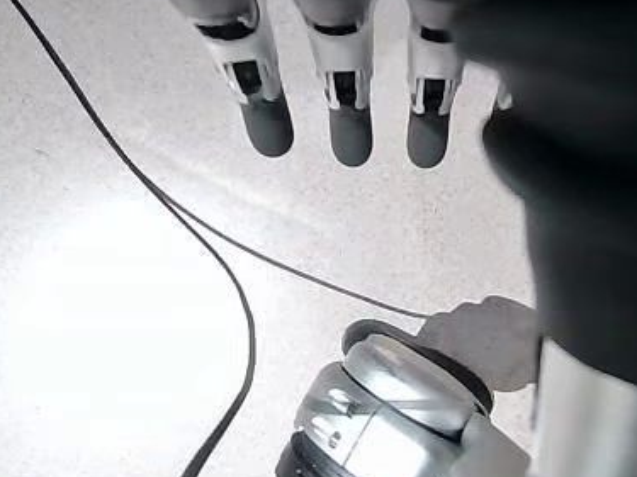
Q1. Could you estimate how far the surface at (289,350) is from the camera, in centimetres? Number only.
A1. 63.8

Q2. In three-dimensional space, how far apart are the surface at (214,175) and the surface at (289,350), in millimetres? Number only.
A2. 233

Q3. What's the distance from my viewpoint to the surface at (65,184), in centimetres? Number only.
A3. 67.8

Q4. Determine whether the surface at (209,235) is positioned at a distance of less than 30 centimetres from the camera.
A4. no

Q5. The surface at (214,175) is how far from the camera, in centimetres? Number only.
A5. 67.0

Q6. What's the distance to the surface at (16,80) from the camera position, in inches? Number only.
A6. 27.5

